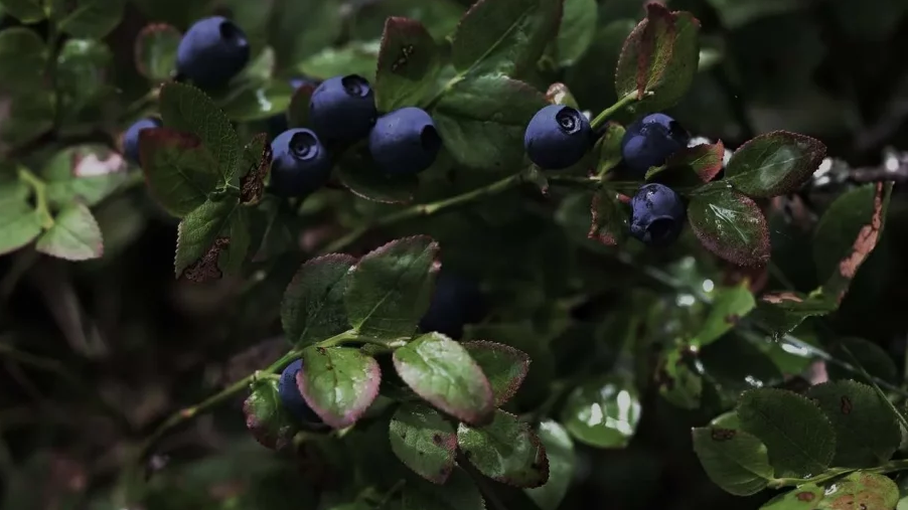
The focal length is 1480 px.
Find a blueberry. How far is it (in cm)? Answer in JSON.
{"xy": [212, 52], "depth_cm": 17.2}
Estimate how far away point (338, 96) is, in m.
0.160
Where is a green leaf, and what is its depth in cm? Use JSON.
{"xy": [850, 234], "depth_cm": 16.6}
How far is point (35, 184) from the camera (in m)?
0.178
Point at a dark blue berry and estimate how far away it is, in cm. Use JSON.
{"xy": [405, 141], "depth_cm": 15.8}
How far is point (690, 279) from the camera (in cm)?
18.5
